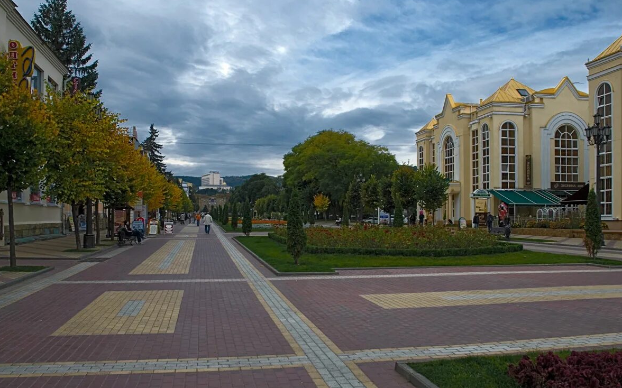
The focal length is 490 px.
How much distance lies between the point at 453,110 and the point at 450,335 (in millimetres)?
54931

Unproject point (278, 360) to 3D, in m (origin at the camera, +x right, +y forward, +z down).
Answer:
(-0.42, 6.27, 2.14)

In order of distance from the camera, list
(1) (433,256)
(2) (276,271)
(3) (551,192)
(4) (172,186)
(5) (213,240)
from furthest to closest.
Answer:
(4) (172,186)
(3) (551,192)
(5) (213,240)
(1) (433,256)
(2) (276,271)

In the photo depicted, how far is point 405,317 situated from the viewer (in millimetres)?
8912

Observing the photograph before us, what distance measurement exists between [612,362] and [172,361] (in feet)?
16.4

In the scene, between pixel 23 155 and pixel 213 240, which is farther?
pixel 213 240

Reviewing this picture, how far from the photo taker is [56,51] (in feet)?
153

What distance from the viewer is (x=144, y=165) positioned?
34.9m

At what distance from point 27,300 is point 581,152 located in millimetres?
56184

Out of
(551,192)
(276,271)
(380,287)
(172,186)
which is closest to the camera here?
(380,287)

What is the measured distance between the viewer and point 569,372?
4.69m

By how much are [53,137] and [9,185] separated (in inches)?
81.9

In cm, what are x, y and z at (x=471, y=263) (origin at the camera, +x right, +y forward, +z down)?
(584, 1785, 254)

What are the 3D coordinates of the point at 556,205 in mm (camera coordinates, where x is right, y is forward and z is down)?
(24723, 49488, 1206)

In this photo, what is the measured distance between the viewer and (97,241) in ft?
90.2

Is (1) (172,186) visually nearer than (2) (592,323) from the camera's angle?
No

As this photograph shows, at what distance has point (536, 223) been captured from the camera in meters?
38.8

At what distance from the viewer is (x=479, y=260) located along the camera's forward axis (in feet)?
61.1

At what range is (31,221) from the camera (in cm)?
2864

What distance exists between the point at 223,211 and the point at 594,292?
59.2 meters

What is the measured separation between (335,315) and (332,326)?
0.93 m

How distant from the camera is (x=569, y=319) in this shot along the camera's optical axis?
29.2 ft
